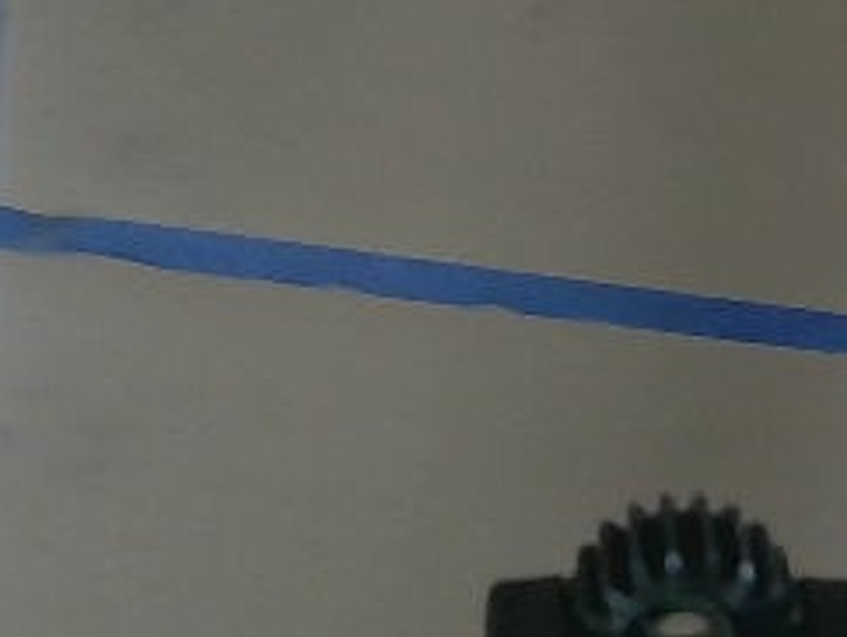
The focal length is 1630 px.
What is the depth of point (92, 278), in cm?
37.4
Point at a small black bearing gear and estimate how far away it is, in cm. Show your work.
Location: (680, 596)
Opposite edges: (579, 631), (799, 631)
Span in pixels = 799 - 579 = 220 px
Physical span ≈ 2.1 cm
Distance = focal length × physical span / span in pixels = 1630 × 2.1 / 220 = 15.6 cm
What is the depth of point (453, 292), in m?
0.384
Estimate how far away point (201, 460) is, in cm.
38.1
